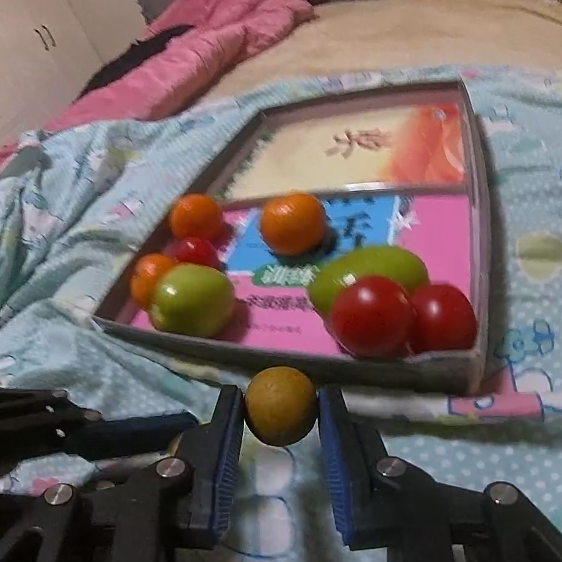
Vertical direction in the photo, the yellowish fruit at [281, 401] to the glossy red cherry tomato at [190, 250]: up.
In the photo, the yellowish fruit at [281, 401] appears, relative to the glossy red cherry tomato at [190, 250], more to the right.
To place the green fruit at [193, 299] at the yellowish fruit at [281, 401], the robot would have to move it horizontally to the right in the image.
